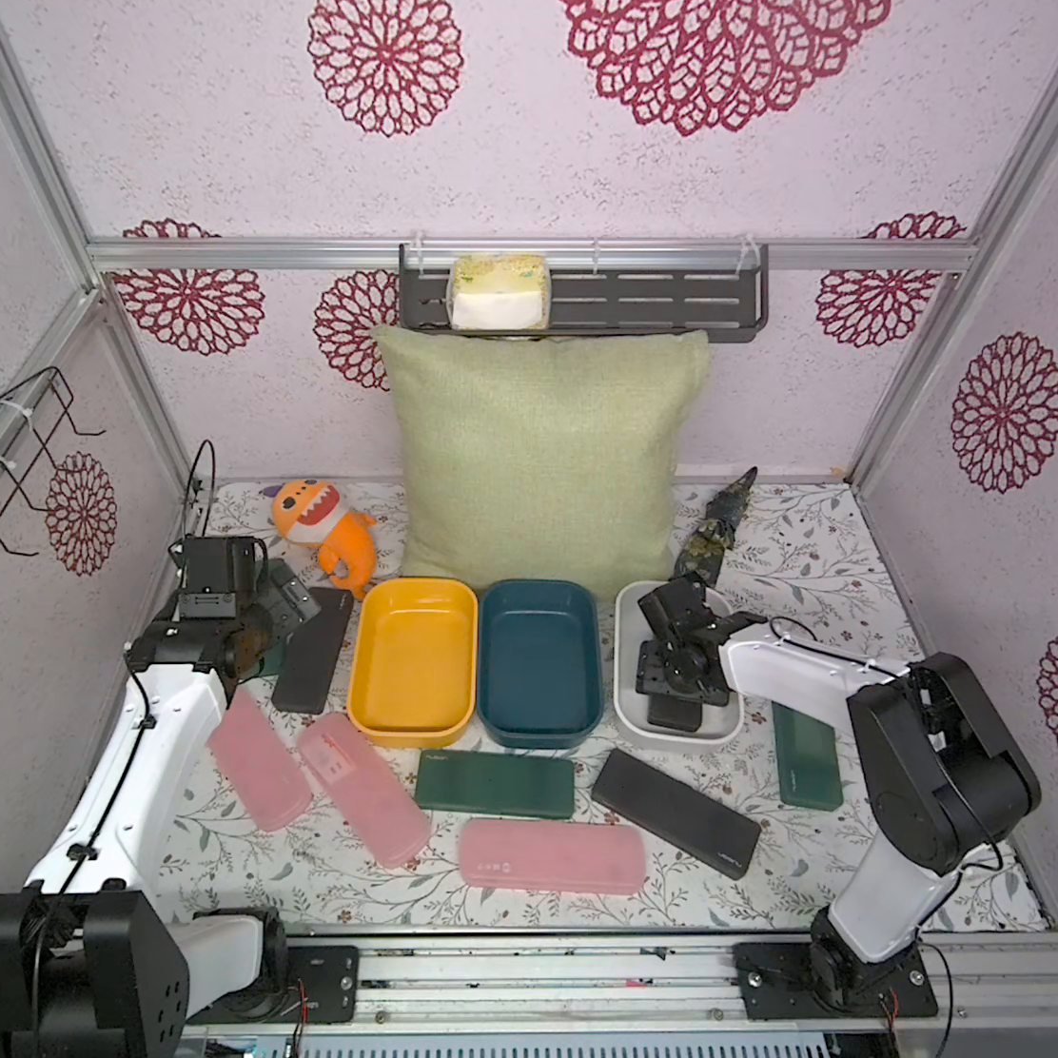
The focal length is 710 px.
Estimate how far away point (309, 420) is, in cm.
118.4
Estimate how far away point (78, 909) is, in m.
0.413
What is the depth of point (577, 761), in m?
0.917
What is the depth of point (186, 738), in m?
0.508
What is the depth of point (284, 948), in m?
0.703
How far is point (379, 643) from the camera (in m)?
1.032
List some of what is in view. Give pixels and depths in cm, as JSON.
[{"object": "dark green pencil case front", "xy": [527, 784], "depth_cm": 89.2}]
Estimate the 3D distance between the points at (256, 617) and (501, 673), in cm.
38.9
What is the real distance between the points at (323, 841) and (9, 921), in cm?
49.2
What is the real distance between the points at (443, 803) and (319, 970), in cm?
22.0
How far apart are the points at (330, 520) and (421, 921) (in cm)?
57.2
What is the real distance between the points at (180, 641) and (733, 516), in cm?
87.1
